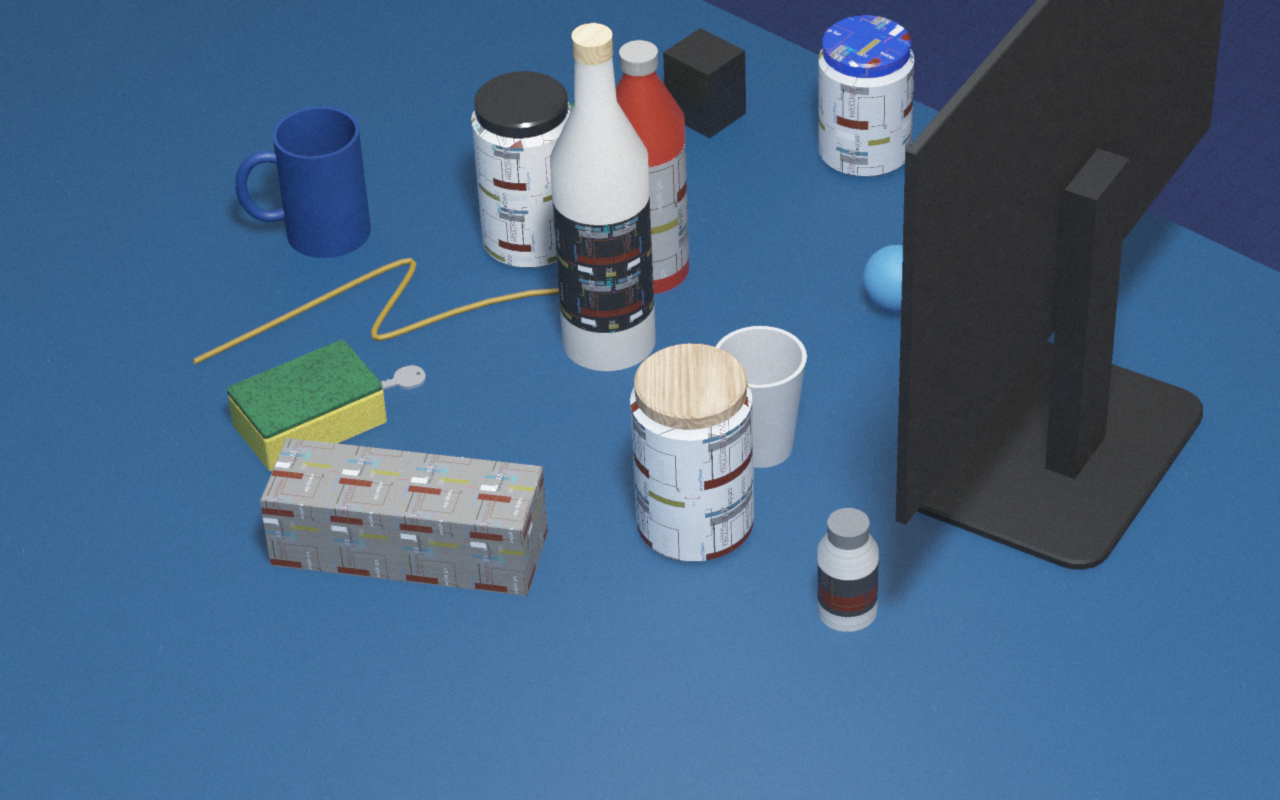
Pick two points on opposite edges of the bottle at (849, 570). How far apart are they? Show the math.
Real span ≈ 4.3 cm
Edge pixels: (817, 570), (877, 570)
Span in the image = 877 − 817 = 60 px
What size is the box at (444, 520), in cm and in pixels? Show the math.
Real span ≈ 21.4 cm
Edge pixels: (261, 500), (547, 532)
Span in the image = √((547 − 261)² + (532 − 500)²) = 288 px
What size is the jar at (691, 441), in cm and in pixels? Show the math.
Real span ≈ 16.4 cm
Edge pixels: (688, 344), (696, 560)
Span in the image = √((696 − 688)² + (560 − 344)²) = 216 px
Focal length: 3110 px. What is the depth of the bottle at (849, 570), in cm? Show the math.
Distance = focal length × real span ÷ span in the image = 3110 × 4.3 ÷ 60 = 222.9 cm
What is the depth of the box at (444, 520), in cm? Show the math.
Distance = focal length × real span ÷ span in the image = 3110 × 21.4 ÷ 288 = 231.1 cm
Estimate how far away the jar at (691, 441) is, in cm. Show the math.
Distance = focal length × real span ÷ span in the image = 3110 × 16.4 ÷ 216 = 236.1 cm
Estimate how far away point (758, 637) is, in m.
2.27
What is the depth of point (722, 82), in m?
2.69
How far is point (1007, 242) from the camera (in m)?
2.13
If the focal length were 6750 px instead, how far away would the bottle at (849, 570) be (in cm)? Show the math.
Distance = focal length × real span ÷ span in the image = 6750 × 4.3 ÷ 60 = 483.8 cm
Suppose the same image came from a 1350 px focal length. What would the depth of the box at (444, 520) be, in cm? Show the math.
Distance = focal length × real span ÷ span in the image = 1350 × 21.4 ÷ 288 = 100.3 cm
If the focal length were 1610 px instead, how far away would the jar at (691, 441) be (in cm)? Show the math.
Distance = focal length × real span ÷ span in the image = 1610 × 16.4 ÷ 216 = 122.2 cm
